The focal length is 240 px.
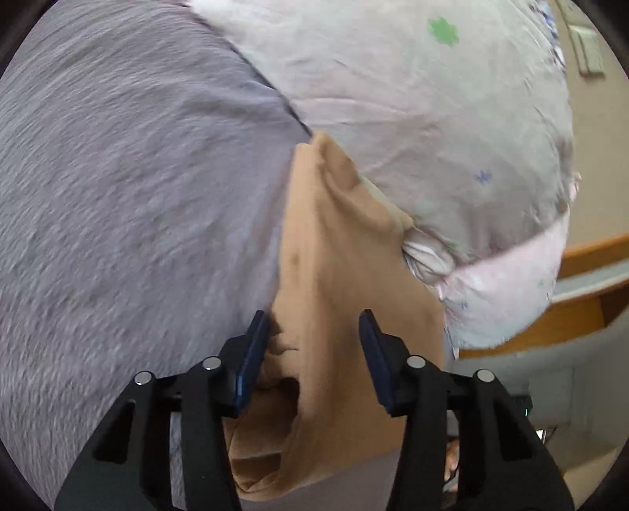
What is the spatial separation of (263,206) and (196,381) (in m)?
0.103

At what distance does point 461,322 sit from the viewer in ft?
1.462

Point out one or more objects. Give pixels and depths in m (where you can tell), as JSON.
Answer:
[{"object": "grey bed sheet", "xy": [129, 196], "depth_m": 0.079}, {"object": "small tan garment", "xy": [338, 290]}]

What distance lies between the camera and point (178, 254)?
0.095 m

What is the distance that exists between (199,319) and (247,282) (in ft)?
0.106

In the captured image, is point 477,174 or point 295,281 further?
point 477,174

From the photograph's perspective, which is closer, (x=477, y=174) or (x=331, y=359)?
(x=331, y=359)

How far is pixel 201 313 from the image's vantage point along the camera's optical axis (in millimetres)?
96

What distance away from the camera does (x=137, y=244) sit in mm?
81

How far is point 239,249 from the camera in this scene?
0.397ft

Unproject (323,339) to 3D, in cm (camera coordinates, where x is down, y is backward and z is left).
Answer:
(4.0, -11.3, -0.5)

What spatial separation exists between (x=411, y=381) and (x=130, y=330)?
10.4 centimetres

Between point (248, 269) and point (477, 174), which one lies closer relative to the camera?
point (248, 269)

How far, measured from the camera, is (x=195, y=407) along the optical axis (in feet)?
0.177

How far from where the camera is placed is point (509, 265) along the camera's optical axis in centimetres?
27.9

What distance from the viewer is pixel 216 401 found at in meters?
0.061

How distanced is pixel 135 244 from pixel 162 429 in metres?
0.071

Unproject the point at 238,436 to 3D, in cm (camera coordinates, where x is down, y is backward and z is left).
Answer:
(8.4, -8.7, 3.4)
